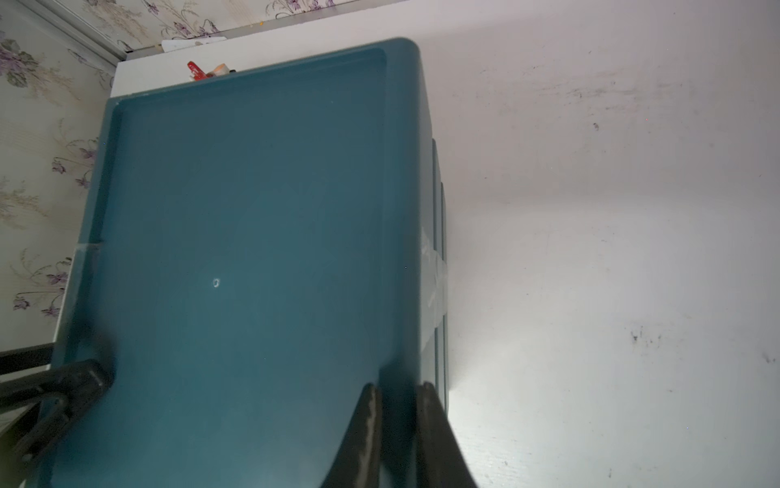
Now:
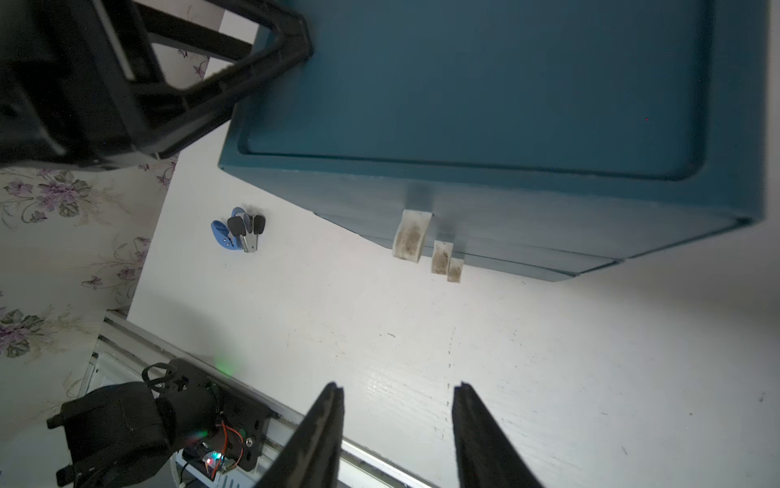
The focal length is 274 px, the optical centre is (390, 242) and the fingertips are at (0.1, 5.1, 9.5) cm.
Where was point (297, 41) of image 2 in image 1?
[87, 388]
